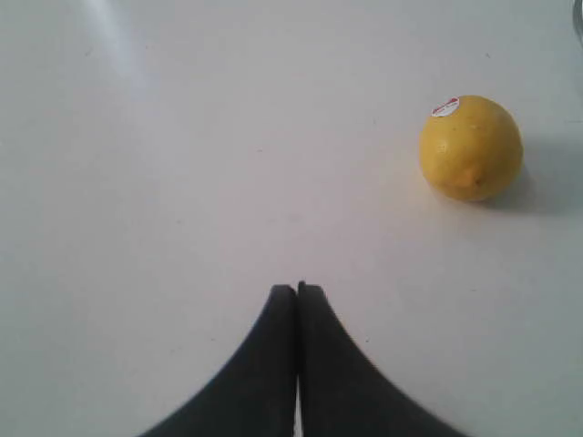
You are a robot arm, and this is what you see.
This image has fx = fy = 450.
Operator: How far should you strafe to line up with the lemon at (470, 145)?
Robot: right 3.6 inches
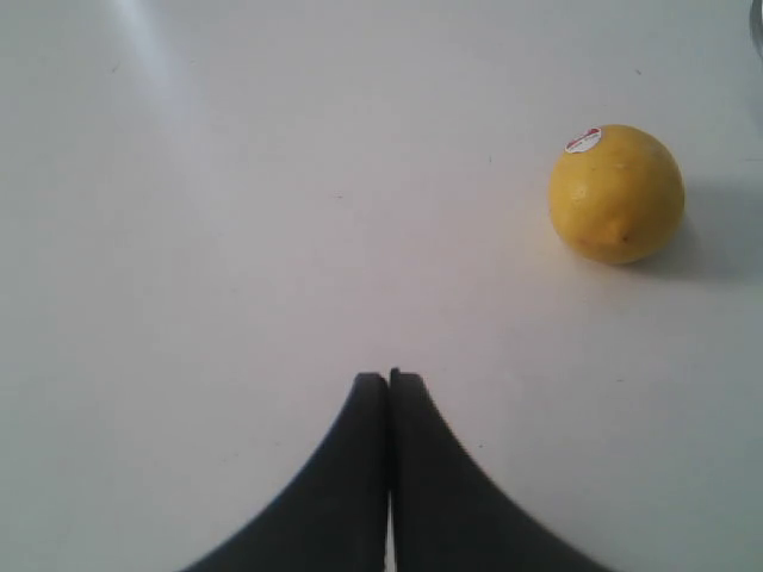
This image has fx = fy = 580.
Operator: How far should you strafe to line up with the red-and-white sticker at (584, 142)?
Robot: right 3.4 inches
